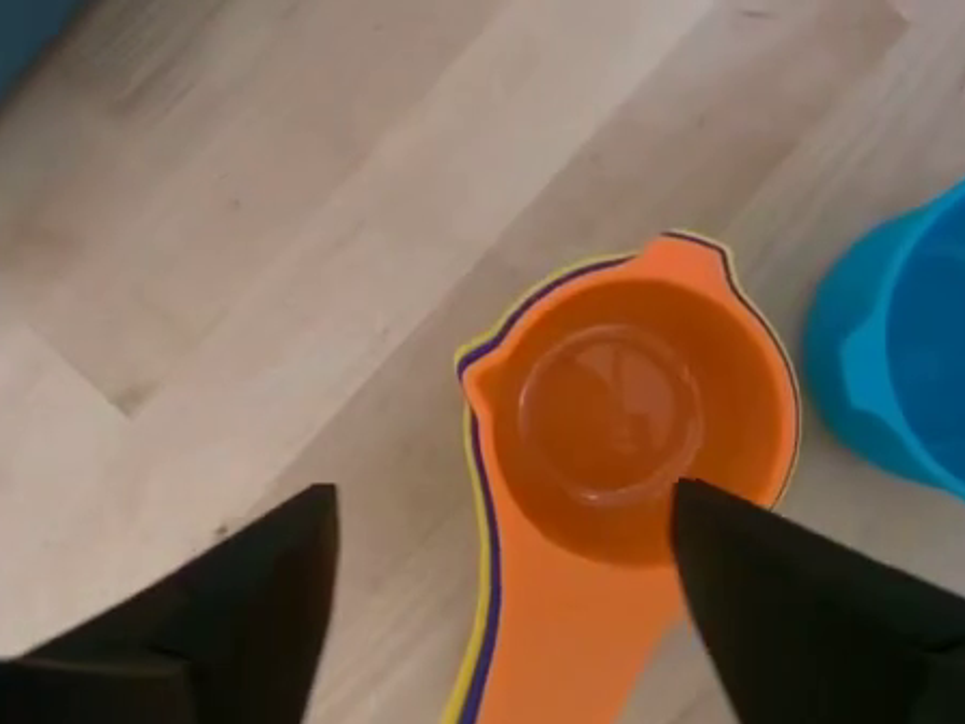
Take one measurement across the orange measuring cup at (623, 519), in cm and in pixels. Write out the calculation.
Physical span ≈ 10.9 cm
Edges: (616, 717), (633, 256)
Span in the image = √((633 − 616)² + (717 − 256)²) = 461 px
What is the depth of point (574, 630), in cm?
16.3
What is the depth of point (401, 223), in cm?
21.3
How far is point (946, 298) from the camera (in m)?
0.207
